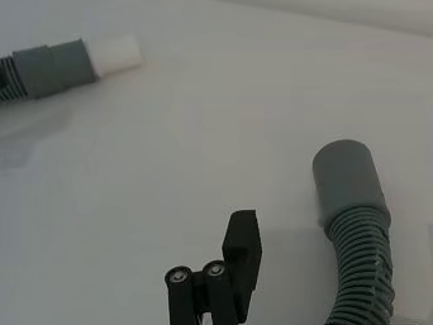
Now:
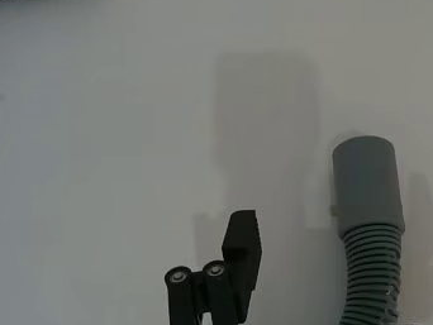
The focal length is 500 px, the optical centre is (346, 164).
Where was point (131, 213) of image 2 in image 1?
[125, 253]
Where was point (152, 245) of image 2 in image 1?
[146, 278]
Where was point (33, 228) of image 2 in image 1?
[31, 278]
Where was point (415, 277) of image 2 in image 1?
[411, 273]
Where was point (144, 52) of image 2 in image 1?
[137, 124]
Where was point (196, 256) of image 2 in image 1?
hidden
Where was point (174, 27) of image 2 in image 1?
[163, 102]
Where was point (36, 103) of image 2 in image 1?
[39, 175]
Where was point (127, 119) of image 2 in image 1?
[122, 177]
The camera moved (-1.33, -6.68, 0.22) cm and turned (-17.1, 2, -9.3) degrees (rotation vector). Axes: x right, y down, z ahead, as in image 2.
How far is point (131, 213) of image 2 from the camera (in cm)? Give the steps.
In image 1: (125, 253)
Lens distortion: small
Corrected for the turn = (125, 253) rotated by (17.1, -2, 9.3) degrees = (104, 64)
Parallax in y = 64 − 213 = -149 px
Pixels from centre = 64 − 164 = -100 px
Depth = (focal length × move down − pixels from centre × move ahead) / parallax = (500 × (-6.68) − (-100) × 0.22) / (-149) = (-3340 − (-22)) / (-149) = -3318 / (-149) = 22.3 cm
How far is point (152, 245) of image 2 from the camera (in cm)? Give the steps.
In image 1: (146, 278)
Lens distortion: small
Corrected for the turn = (146, 278) rotated by (17.1, -2, 9.3) degrees = (124, 93)
Parallax in y = 93 − 245 = -152 px
Pixels from centre = 93 − 164 = -71 px
Depth = (focal length × move down − pixels from centre × move ahead) / parallax = (500 × (-6.68) − (-71) × 0.22) / (-152) = (-3340 − (-15.62)) / (-152) = -3324.38 / (-152) = 21.9 cm
